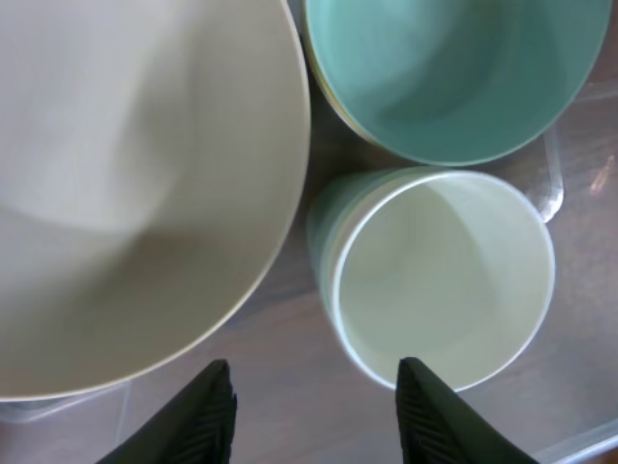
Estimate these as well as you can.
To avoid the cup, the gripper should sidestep left.
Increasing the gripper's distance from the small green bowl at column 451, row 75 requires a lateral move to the left.
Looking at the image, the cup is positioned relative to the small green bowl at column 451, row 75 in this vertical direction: down.
